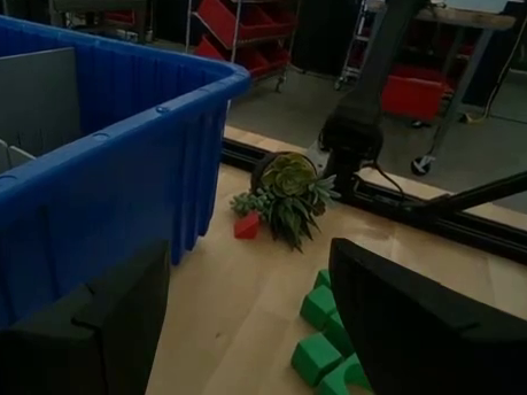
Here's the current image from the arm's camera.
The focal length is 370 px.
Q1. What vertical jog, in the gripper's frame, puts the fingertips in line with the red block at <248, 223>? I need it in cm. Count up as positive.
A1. -16.3

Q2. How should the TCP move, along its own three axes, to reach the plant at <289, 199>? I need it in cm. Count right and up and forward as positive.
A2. (8.6, -13.1, 38.8)

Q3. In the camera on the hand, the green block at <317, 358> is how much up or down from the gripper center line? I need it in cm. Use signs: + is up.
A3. -19.6

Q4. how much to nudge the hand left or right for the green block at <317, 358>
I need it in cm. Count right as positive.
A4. 7.6

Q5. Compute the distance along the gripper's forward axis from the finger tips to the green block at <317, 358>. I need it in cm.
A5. 16.2

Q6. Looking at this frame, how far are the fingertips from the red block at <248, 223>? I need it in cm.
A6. 41.1

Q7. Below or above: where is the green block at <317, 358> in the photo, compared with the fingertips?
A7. below

